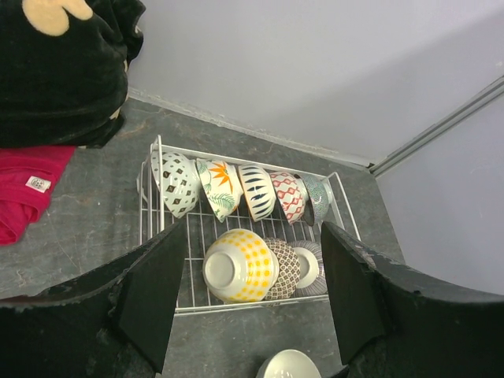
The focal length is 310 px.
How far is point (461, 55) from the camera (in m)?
0.688
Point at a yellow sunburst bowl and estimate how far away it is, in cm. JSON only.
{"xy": [240, 265], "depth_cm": 43.5}
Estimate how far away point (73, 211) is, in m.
0.485
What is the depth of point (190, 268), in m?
0.539
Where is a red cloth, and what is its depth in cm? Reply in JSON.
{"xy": [32, 169], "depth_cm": 46.4}
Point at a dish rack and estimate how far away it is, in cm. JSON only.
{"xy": [194, 299], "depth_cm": 51.8}
